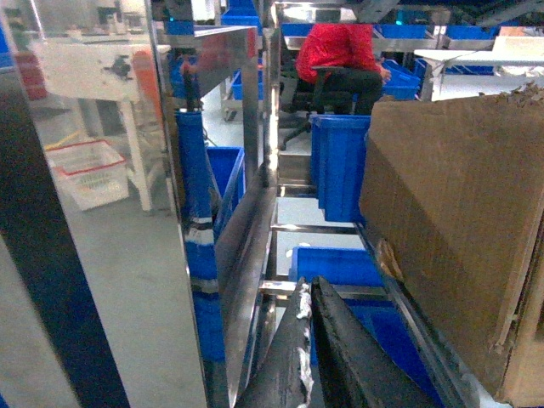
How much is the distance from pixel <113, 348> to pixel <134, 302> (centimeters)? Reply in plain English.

About 3.0 centimeters.

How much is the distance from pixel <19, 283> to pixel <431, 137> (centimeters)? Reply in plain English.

About 31.4 centimeters.

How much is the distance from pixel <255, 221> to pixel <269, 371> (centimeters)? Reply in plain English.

About 57.9 centimeters.

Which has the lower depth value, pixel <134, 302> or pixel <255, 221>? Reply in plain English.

It looks like pixel <134, 302> is nearer.

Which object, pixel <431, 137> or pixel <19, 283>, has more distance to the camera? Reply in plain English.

Pixel <431, 137> is farther.

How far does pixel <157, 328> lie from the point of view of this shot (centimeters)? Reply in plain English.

14.2 centimeters or so.

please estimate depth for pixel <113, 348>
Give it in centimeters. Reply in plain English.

14.7 centimeters from the camera.

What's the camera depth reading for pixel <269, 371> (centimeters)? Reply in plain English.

Roughly 6.5 centimeters.

